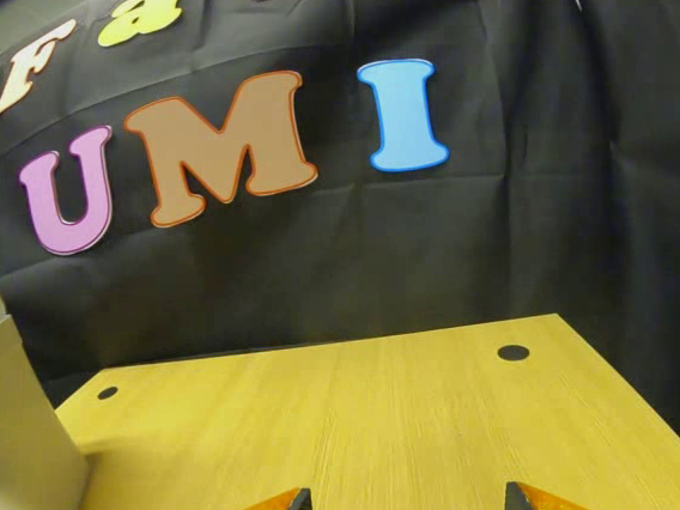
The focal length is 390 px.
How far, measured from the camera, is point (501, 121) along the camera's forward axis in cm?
70.2

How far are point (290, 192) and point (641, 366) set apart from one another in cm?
83.4

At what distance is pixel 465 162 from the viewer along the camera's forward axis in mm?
716

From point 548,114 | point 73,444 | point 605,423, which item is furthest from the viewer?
point 548,114

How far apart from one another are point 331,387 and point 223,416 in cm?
16.6

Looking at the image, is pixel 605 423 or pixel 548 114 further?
pixel 548 114

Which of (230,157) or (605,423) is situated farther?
(230,157)

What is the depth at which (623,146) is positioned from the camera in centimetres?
67.0

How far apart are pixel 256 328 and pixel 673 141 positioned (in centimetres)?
94.7

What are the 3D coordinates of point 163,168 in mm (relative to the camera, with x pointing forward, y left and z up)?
(743, 359, 224)

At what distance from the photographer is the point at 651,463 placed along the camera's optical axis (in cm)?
24.4

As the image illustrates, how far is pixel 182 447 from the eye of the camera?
1.401 ft

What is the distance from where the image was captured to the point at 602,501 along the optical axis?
0.220 metres

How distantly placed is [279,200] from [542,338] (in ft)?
1.816

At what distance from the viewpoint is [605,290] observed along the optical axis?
0.741 meters

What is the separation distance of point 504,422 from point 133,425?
542 mm

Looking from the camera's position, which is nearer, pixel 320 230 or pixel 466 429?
pixel 466 429

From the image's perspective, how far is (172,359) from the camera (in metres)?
0.816

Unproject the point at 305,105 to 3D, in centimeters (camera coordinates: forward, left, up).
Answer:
(71.6, 7.2, 33.2)

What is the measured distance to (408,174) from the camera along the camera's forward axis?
2.384ft

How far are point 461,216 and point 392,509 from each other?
60.0 centimetres

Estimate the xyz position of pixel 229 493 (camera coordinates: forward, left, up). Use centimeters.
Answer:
(32.5, 12.6, -26.5)

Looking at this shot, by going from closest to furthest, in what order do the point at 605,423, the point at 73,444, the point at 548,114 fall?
the point at 605,423
the point at 73,444
the point at 548,114
